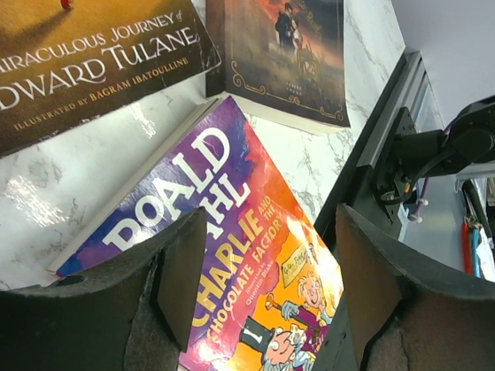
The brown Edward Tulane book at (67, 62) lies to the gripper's left.
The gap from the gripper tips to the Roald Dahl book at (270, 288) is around 10 cm.
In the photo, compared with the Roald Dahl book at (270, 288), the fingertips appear higher.
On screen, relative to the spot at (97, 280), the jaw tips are higher.
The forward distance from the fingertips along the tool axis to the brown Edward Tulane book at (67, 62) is 5 cm.
